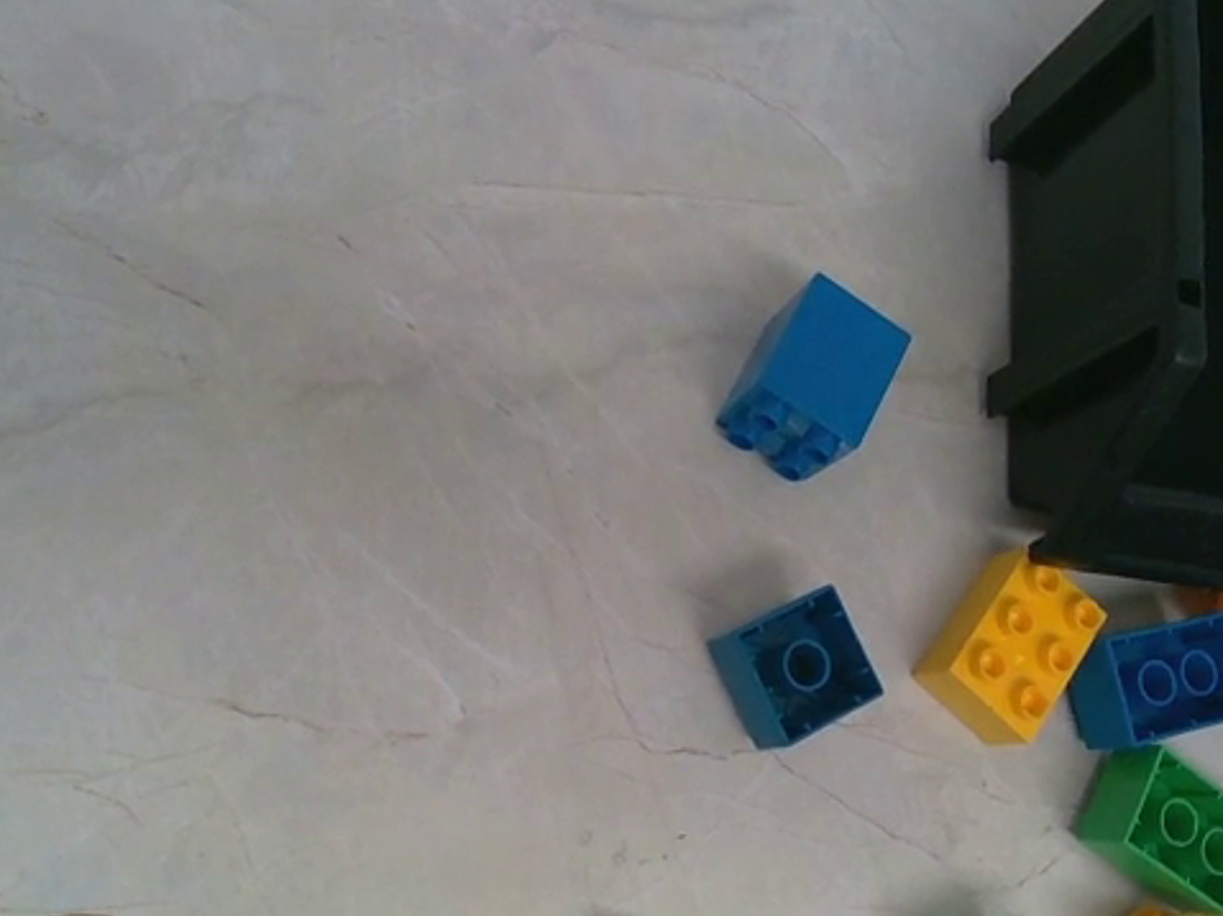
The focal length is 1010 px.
If the image were cropped to keep only x < width / 2, would the larger blue brick at pixel x=827, y=359 be cut out?
Yes
Would a gripper starting at the left edge of the image have more or less risk of hitting the yellow brick at pixel x=1001, y=663 than one at the right edge?
Less
